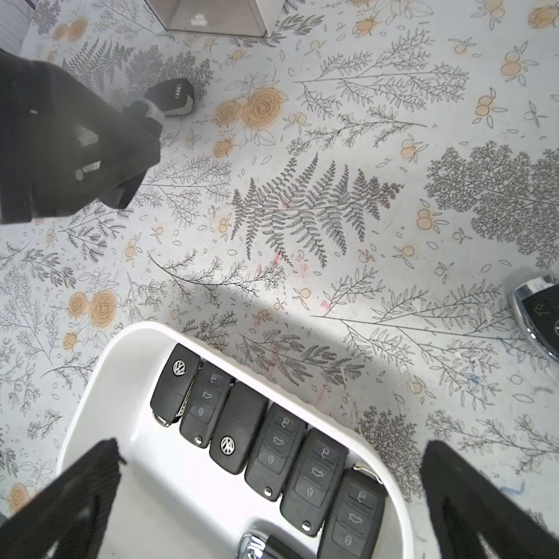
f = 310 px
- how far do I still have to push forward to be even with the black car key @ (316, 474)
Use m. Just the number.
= 0.080
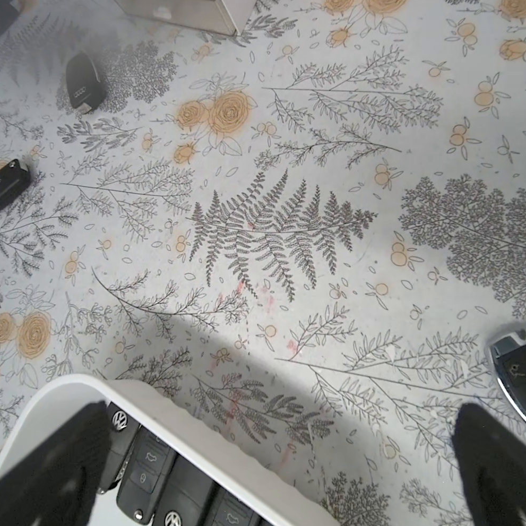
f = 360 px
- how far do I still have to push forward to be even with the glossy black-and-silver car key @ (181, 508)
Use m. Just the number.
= 0.071
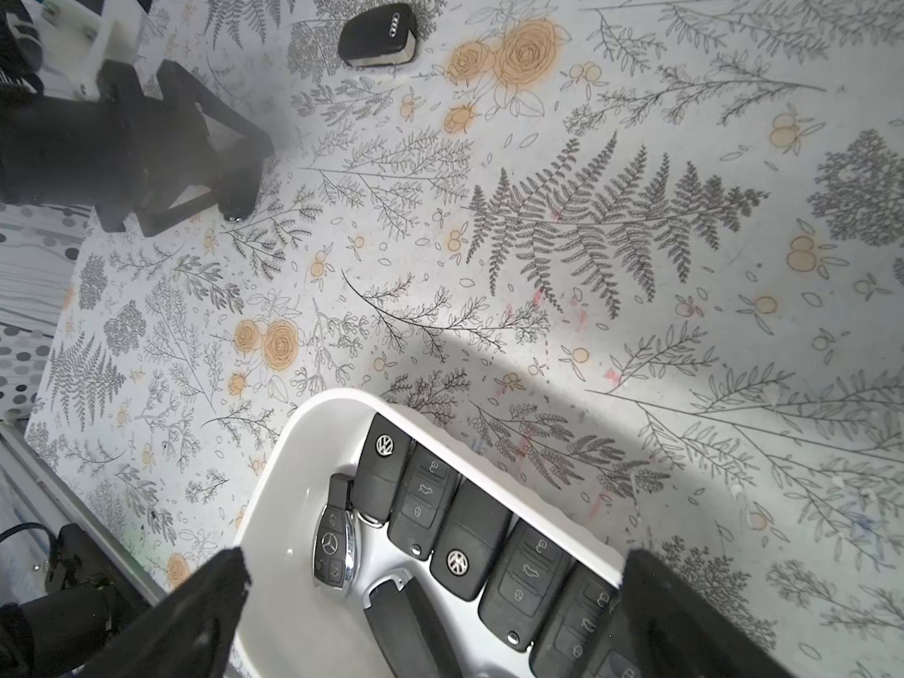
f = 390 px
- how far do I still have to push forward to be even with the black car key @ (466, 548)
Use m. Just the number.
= 0.089
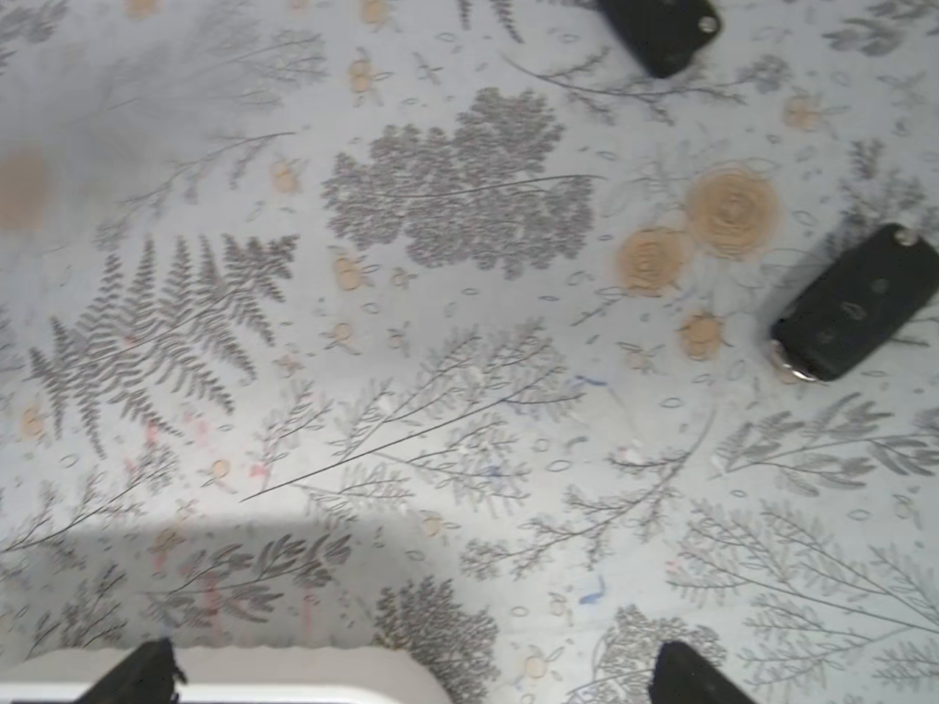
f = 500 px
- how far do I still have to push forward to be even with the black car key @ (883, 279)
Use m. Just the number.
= 0.135
